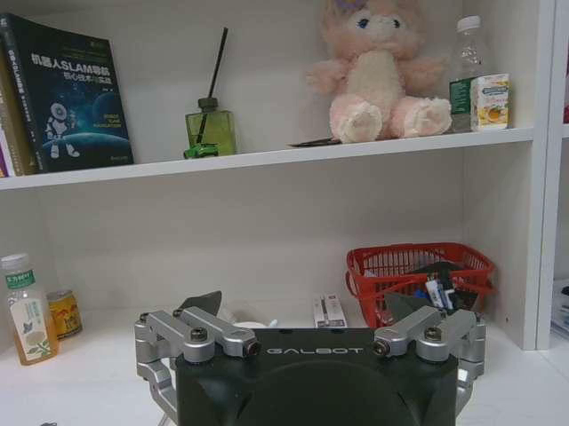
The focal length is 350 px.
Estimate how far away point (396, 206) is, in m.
0.753
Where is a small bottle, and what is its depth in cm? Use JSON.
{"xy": [30, 319], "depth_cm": 63.1}
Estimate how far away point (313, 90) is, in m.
0.716
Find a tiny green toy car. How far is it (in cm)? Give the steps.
Location: (202, 150)
Edge pixels: (184, 152), (217, 149)
Size in the image = sqrt((217 - 184)^2 + (152 - 149)^2) = 33 px
Physical size ≈ 5.0 cm
Distance = focal length * physical size / size in the image = 350 * 5.0 / 33 = 53.0 cm
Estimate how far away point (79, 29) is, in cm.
72.5
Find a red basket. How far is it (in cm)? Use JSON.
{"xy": [396, 259], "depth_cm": 76.8}
